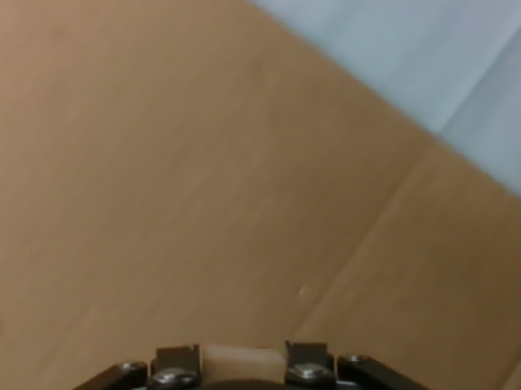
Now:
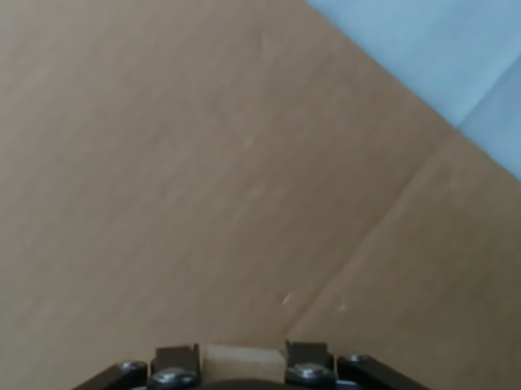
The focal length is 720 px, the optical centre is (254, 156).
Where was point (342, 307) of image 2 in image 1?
[348, 298]
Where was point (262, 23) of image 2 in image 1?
[262, 56]
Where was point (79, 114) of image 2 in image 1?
[107, 145]
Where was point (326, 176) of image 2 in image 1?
[326, 185]
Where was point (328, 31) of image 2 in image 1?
[319, 59]
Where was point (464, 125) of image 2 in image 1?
[443, 132]
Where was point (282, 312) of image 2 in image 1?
[295, 306]
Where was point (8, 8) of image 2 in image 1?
[40, 57]
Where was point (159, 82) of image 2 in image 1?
[175, 113]
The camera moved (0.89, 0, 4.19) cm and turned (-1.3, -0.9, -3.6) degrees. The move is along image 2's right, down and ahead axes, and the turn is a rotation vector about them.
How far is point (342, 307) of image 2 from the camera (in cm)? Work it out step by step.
Match in image 1: (348, 298)
Lens distortion: small
Corrected for the turn = (348, 298) rotated by (1.3, 0.9, 3.6) degrees = (351, 287)
Shift in y = 287 - 307 = -20 px
Pixels from centre = 287 - 156 = 131 px
Depth = (focal length × move down - pixels from centre × move ahead) / shift = (720 × 0 - 131 × 4.19) / (-20) = (0 - 548.89) / (-20) = -548.89 / (-20) = 27.4 cm
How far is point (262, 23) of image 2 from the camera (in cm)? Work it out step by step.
Match in image 1: (262, 56)
Lens distortion: small
Corrected for the turn = (262, 56) rotated by (1.3, 0.9, 3.6) degrees = (280, 40)
Shift in x = 280 - 262 = 18 px
Pixels from centre = 280 - 254 = 26 px
Depth = (focal length × move right - pixels from centre × move ahead) / shift = (720 × 0.89 - 26 × 4.19) / 18 = (640.8 - 108.94) / 18 = 531.86 / 18 = 29.5 cm
